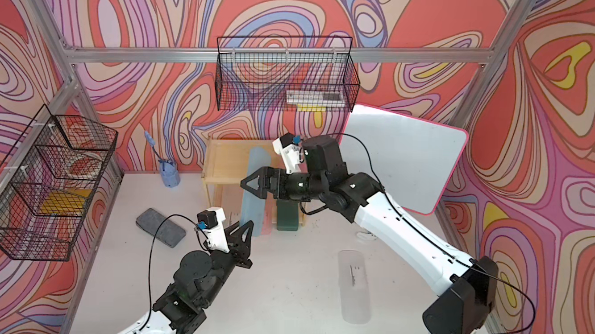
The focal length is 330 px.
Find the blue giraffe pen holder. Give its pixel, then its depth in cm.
(170, 176), 114.7 cm
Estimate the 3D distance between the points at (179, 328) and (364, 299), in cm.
56.0
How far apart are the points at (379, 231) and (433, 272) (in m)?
0.101
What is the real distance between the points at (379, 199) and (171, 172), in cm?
77.3
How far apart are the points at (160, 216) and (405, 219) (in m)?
0.782
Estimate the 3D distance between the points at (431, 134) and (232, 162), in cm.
59.2
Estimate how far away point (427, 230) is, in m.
0.520
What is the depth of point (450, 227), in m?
1.130
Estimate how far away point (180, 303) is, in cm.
61.3
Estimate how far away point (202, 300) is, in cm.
61.4
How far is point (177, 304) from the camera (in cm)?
60.3
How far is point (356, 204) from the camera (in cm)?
55.1
